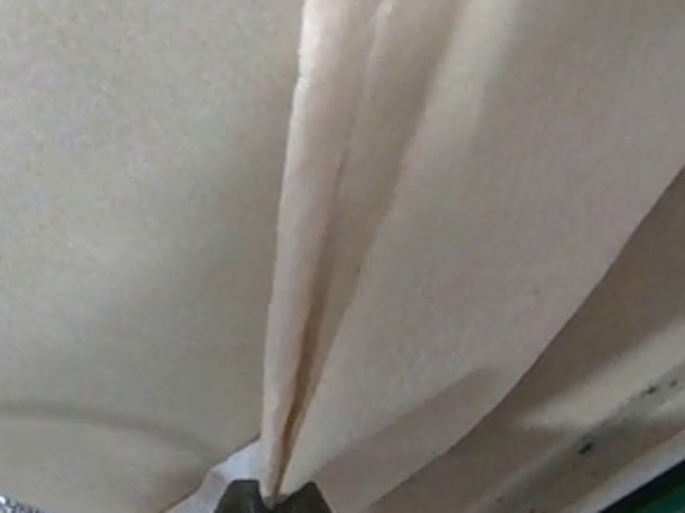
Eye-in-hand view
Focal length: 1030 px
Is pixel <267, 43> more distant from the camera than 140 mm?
no

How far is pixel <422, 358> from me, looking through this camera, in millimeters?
115

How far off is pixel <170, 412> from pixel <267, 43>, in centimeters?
6.0

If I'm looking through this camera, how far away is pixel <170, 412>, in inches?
5.2

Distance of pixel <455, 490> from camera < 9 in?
yes

